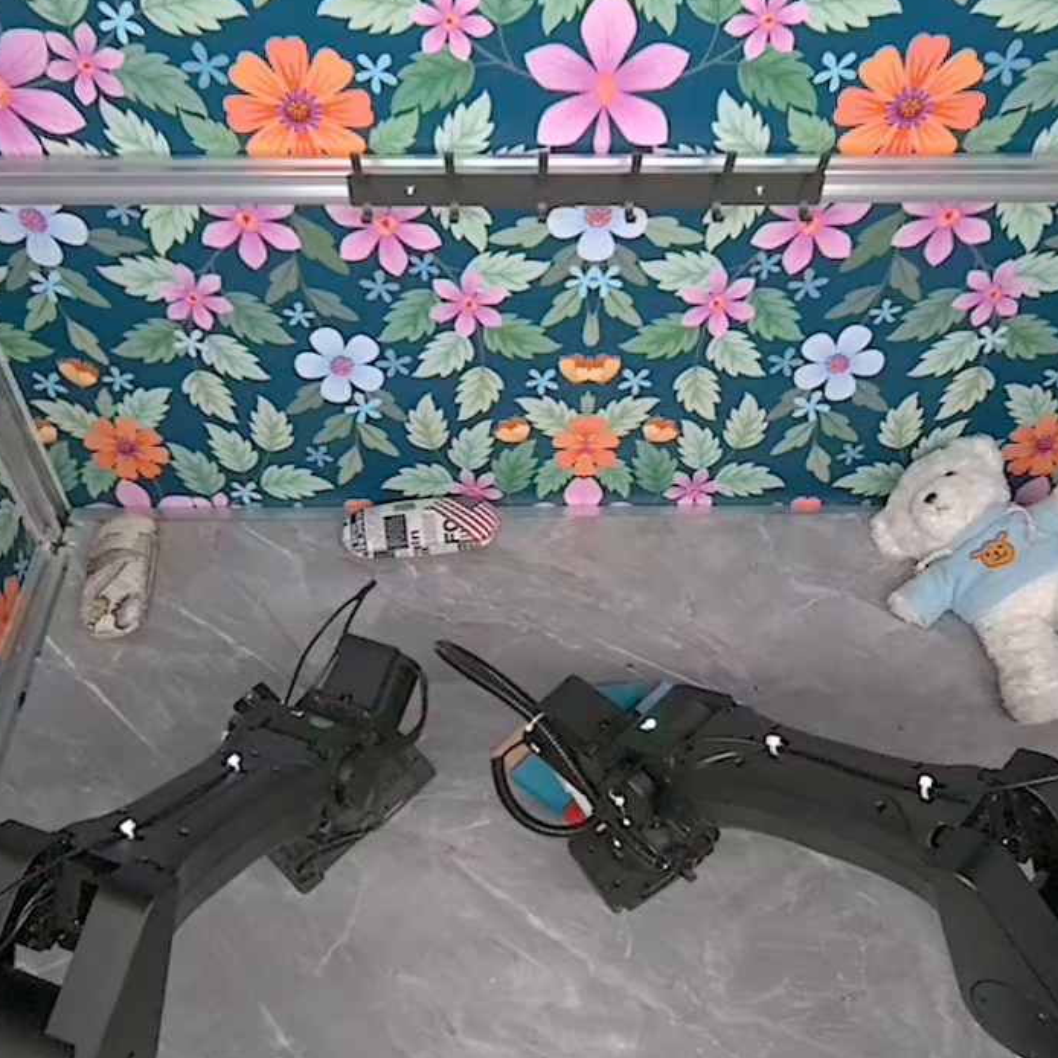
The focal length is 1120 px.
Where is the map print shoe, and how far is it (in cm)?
(124, 546), 115.3 cm
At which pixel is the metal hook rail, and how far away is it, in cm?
(636, 188), 93.3 cm
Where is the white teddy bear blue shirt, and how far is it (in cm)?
(993, 554), 107.7 cm
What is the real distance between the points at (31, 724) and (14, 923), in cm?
60.8
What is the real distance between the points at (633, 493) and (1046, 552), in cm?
42.4
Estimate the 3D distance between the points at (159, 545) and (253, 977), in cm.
49.7
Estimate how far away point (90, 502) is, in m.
1.26
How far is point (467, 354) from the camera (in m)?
1.11
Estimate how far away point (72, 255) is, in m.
1.02
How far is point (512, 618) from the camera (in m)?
1.13
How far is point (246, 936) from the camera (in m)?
0.93
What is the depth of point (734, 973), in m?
0.91
